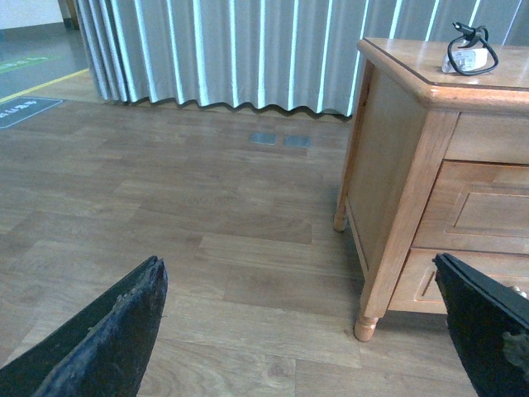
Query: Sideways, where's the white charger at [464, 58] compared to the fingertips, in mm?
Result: Something like 241 mm to the right.
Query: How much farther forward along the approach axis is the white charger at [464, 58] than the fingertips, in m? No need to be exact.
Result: 0.36 m more.
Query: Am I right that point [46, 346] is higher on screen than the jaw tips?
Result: No.
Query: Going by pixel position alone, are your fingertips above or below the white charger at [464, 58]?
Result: In the image, the fingertips are below the white charger at [464, 58].
